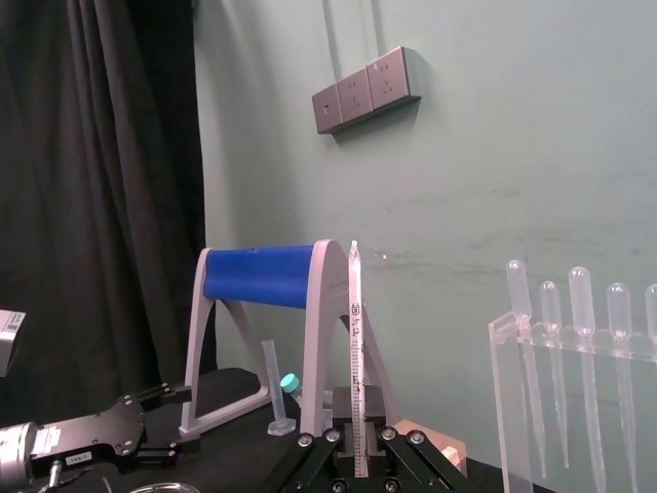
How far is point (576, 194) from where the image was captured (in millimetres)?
569

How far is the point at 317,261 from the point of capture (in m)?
0.414

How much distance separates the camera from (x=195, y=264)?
3.385 ft

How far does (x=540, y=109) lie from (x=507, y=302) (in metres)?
0.306

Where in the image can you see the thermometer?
(356,350)

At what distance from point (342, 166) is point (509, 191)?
394mm

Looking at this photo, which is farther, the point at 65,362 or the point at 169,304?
the point at 65,362

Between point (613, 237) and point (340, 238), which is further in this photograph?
point (340, 238)

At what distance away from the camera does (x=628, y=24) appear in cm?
49.6

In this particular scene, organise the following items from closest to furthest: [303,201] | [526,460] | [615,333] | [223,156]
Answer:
1. [615,333]
2. [526,460]
3. [303,201]
4. [223,156]

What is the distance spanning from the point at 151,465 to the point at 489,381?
0.564 m

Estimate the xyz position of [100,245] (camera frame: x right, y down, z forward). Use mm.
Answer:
(-597, -18, 1032)

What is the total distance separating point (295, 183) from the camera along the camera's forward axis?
106.5 cm

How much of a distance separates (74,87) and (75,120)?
0.293 feet

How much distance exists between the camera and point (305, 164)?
40.11 inches

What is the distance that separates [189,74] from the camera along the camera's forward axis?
1244mm

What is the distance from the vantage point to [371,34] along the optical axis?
795 mm

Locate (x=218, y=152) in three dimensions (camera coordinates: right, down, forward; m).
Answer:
(-0.382, -0.337, 1.350)
